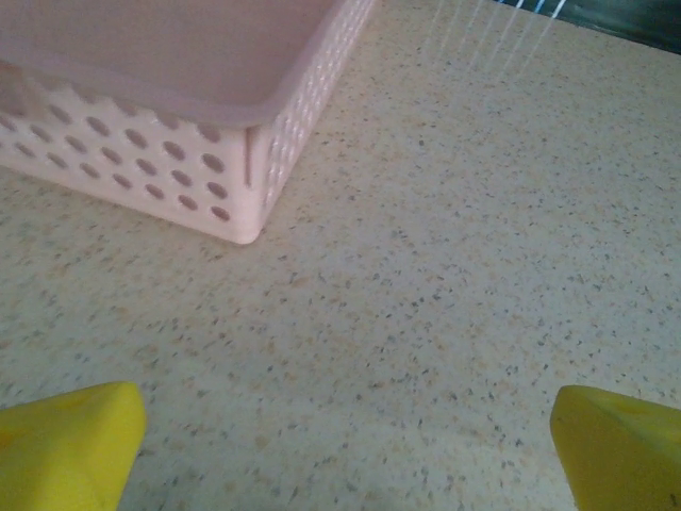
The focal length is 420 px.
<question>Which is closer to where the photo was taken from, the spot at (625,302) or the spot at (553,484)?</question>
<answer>The spot at (553,484)</answer>
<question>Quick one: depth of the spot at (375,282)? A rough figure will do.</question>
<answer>Approximately 0.20 m</answer>
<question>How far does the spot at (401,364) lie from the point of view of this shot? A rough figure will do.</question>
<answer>Approximately 0.18 m</answer>
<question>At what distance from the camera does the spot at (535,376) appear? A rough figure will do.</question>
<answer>Approximately 0.18 m</answer>
